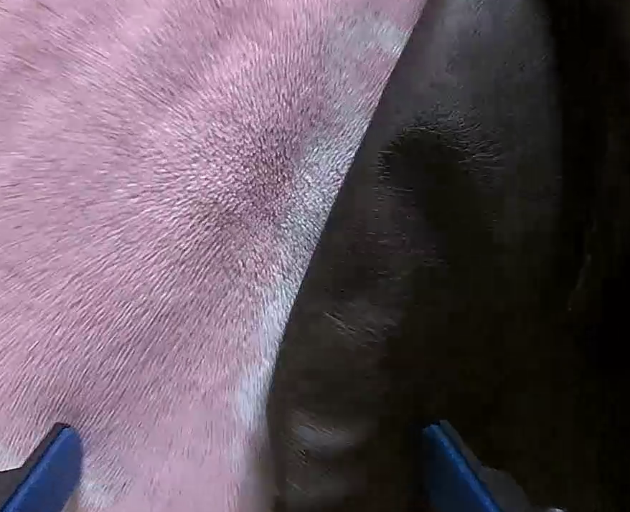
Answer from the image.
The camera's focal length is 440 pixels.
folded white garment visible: no
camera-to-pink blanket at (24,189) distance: 9.6 cm
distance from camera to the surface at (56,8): 9.6 cm
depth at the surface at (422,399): 11.2 cm
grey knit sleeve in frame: no
